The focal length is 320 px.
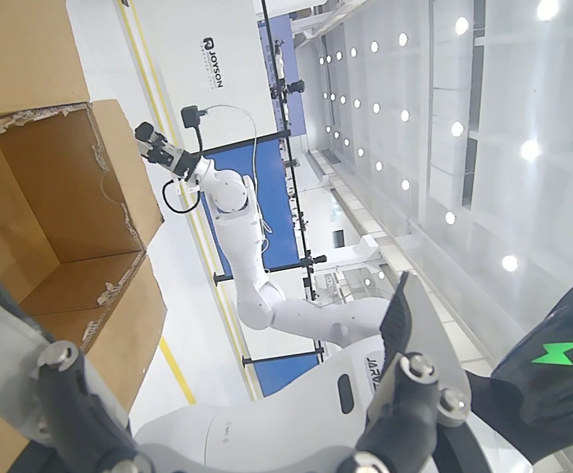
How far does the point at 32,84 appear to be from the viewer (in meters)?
0.284

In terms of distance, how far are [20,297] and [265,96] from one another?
2865 millimetres

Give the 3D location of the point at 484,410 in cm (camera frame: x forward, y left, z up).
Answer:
(46.6, -29.0, -25.3)

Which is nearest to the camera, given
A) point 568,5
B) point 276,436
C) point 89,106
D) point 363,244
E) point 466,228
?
point 89,106

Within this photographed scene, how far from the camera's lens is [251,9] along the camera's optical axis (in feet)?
8.579

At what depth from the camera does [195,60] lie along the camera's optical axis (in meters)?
2.730

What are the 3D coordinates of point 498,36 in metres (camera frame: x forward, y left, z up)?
(5.073, -3.129, 2.941)

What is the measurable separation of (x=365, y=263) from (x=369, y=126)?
10.939 ft

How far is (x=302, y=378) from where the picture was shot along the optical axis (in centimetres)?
57.4

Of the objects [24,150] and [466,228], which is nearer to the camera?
[24,150]

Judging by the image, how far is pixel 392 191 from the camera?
768.9 cm

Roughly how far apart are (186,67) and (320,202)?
5.348m

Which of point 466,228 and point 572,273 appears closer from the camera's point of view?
point 572,273

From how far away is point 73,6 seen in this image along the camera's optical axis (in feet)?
5.745

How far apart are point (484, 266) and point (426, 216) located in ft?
4.951

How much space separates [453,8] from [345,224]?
14.155 ft

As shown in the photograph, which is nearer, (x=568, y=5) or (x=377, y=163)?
(x=568, y=5)

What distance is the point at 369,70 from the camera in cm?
775.2

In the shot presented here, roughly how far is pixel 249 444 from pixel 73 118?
0.559 m

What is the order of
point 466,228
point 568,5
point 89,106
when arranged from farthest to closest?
point 466,228, point 568,5, point 89,106

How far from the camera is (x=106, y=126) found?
0.440 metres

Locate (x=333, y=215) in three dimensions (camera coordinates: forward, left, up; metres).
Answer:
(7.766, -1.097, 0.489)

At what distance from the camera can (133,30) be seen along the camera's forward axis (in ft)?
8.414
